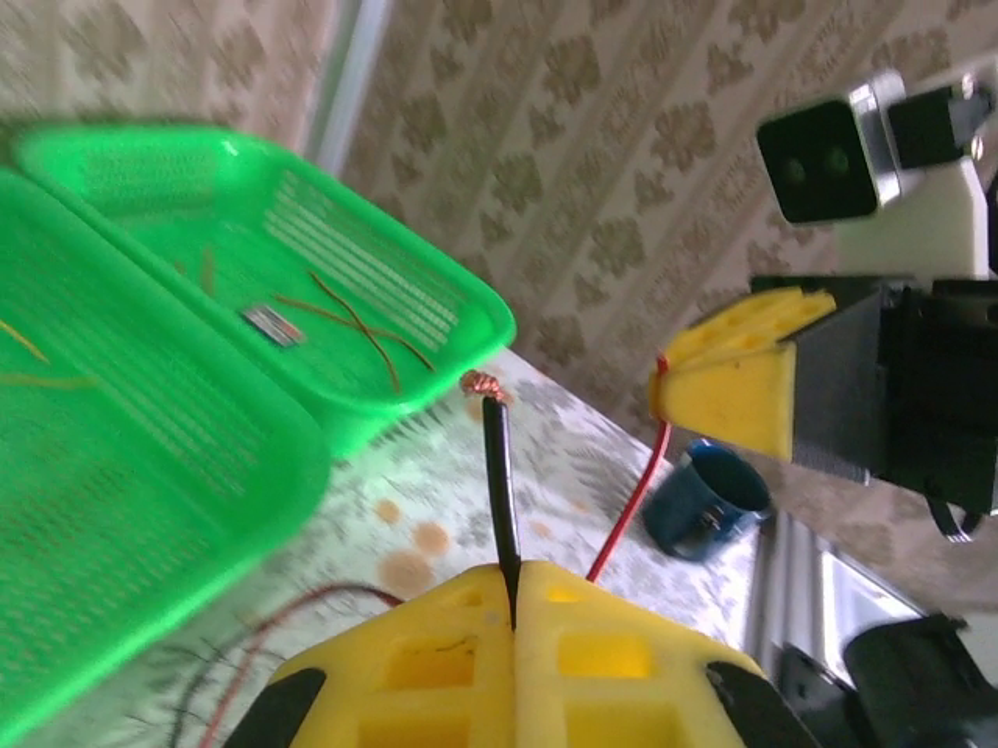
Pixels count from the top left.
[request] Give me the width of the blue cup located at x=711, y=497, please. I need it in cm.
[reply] Close to 7.7 cm.
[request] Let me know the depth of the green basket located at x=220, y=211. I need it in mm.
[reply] It's roughly 640 mm from the lens.
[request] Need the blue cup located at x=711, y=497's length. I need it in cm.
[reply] Maybe 11.8 cm.
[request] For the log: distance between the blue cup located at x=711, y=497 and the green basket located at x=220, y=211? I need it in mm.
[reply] Around 566 mm, point to point.
